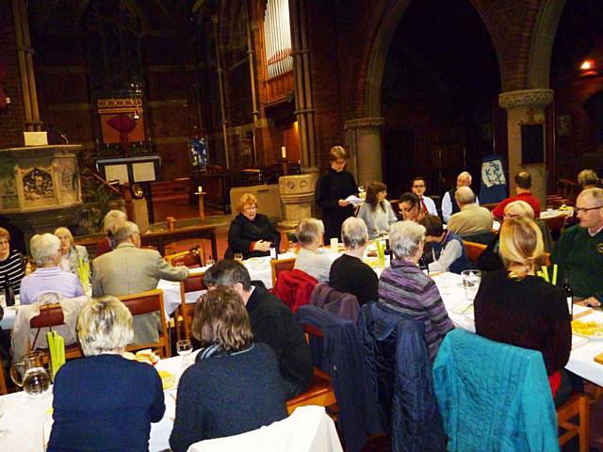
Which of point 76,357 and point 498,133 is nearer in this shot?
point 76,357

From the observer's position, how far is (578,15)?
1107cm

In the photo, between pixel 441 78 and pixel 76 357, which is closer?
pixel 76 357

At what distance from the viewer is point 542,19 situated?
773cm

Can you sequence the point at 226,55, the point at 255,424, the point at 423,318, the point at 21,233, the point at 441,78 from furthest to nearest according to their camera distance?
the point at 226,55
the point at 441,78
the point at 21,233
the point at 423,318
the point at 255,424

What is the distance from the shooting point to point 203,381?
208 centimetres

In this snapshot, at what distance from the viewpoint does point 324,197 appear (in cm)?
668

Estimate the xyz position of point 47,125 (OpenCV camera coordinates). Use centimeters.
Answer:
(-792, -313, 1777)

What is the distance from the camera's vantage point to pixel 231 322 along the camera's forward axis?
2195 mm

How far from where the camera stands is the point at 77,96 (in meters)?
18.3

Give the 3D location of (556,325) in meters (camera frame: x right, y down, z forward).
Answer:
(1.11, 0.43, 2.48)

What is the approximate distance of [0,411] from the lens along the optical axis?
248 cm

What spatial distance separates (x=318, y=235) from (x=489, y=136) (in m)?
10.6

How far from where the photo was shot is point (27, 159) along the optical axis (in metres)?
7.86

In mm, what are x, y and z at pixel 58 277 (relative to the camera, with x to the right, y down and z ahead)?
(-1763, 373, 4137)

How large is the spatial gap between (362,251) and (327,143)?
27.3ft

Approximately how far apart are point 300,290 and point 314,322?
757 mm

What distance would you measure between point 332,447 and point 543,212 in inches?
259

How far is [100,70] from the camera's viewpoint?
60.7 ft

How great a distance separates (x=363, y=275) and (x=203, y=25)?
17.6 meters

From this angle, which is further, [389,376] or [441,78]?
[441,78]

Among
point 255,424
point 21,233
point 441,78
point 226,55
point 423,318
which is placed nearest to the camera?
point 255,424

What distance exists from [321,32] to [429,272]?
8612 mm
